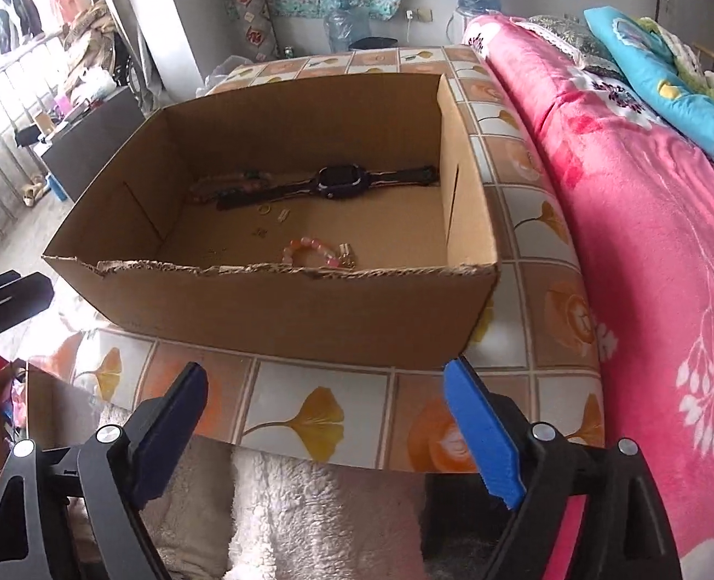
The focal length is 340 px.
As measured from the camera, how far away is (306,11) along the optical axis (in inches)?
60.19

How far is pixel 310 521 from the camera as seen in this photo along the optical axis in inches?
7.45

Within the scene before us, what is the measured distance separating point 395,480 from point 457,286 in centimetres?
16.9

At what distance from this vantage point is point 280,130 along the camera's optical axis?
0.31m

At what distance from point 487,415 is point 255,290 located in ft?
0.38

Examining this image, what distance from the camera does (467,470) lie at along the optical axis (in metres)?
0.18

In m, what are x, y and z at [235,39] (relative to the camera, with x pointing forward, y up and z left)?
(1.590, 1.591, 0.731)

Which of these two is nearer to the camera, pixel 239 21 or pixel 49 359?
pixel 49 359

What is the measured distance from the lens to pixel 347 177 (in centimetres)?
31.5

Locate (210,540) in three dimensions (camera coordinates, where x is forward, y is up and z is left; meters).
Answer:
(0.222, -0.232, 0.125)

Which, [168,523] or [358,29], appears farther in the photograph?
[358,29]

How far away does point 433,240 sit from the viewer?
281 millimetres

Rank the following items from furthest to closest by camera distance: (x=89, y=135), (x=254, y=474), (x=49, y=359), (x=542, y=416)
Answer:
(x=89, y=135) → (x=49, y=359) → (x=254, y=474) → (x=542, y=416)

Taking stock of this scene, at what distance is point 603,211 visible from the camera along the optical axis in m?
0.27

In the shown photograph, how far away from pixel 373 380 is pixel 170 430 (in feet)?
0.52

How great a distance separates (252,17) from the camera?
4.631 ft

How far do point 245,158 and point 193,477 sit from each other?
1.086 ft

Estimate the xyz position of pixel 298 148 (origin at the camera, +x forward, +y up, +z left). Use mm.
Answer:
(325, 147, 59)

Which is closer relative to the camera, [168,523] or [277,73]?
[168,523]

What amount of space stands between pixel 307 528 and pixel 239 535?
0.08 m

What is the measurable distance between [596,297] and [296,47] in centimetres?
224.6

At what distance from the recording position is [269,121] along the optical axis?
300mm

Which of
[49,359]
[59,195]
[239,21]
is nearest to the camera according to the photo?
[49,359]
